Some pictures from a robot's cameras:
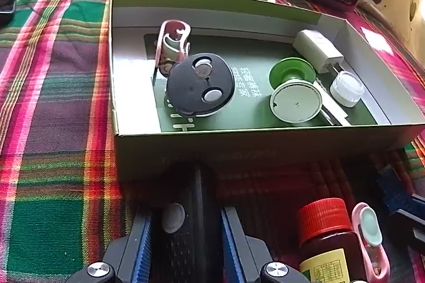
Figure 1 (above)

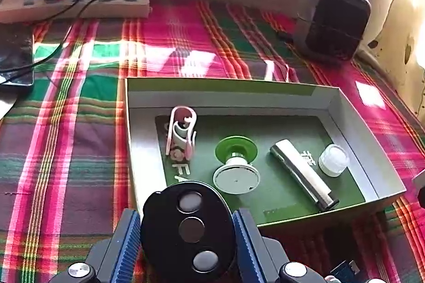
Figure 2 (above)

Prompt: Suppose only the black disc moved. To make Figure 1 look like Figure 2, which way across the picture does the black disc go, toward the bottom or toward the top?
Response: toward the bottom

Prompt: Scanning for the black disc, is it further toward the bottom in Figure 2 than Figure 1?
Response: yes

